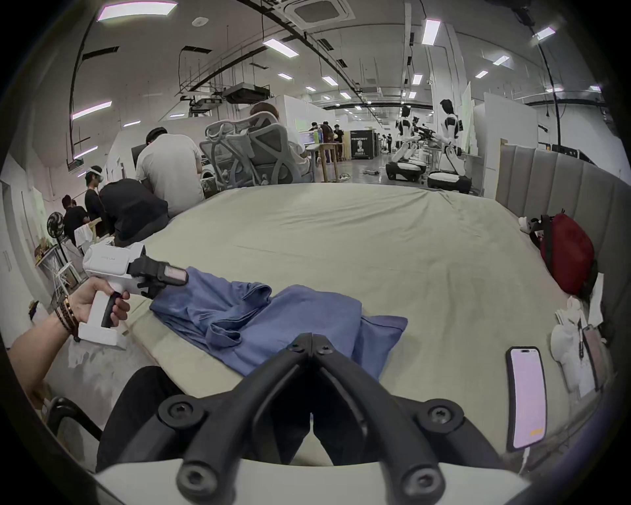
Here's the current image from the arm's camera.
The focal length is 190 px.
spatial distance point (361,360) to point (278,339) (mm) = 96
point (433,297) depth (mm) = 274
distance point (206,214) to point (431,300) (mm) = 979
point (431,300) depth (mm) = 269
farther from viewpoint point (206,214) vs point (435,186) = point (435,186)
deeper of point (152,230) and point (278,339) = point (152,230)
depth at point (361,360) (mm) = 176
